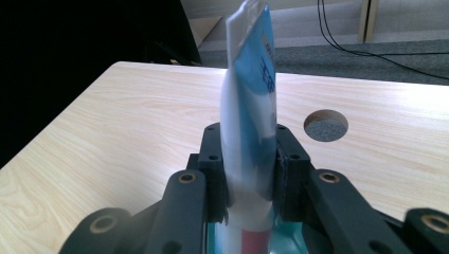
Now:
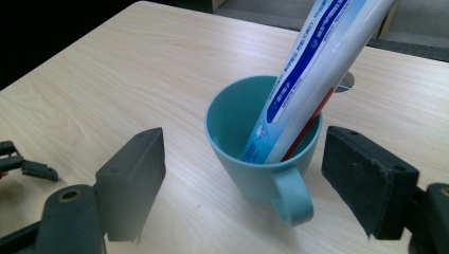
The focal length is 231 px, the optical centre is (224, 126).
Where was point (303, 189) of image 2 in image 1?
out of view
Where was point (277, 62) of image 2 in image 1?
hidden
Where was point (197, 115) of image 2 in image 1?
hidden
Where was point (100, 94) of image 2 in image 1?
[80, 177]
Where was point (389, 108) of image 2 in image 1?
[394, 154]
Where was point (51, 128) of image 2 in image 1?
[29, 227]
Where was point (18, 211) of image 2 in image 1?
out of view
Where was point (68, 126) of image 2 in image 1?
[47, 222]
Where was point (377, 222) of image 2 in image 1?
on the gripper
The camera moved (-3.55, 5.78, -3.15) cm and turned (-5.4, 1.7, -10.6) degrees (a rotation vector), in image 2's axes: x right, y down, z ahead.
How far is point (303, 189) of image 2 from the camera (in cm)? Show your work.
Match in image 1: out of view, so can't triangulate
Depth by eye ≈ 14.1 cm
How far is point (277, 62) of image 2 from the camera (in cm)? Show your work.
Match in image 1: hidden, so can't triangulate
Depth by eye ≈ 35.5 cm
